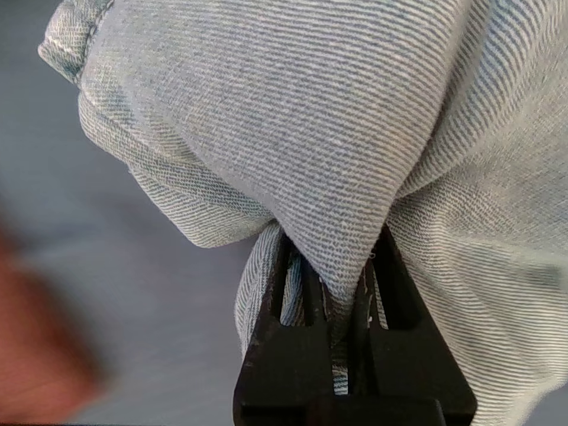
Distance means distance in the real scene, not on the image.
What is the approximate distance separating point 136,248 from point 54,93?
0.076 metres

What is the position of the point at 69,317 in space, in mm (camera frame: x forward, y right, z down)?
(188, -105, 51)

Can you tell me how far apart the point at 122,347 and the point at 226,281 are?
0.216 feet

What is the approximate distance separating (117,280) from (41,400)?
0.070 meters

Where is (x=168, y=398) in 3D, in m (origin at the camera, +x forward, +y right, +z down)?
(0.196, -0.059, 0.095)

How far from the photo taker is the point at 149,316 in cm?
18.6

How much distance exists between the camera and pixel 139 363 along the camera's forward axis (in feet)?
0.630

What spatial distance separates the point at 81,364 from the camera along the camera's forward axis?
187 mm

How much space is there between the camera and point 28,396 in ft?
0.609

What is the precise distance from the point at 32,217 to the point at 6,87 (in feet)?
0.191

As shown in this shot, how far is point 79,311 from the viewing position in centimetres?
18.8

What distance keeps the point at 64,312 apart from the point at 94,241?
0.130 feet

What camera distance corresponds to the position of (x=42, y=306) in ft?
0.605

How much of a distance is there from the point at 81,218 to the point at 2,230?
0.039 meters

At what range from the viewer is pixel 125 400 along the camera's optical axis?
19.8cm

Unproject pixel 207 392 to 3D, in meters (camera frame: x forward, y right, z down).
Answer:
(0.193, -0.039, 0.091)

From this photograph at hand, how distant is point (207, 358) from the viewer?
0.188m

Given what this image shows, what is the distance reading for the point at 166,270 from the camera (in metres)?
0.180
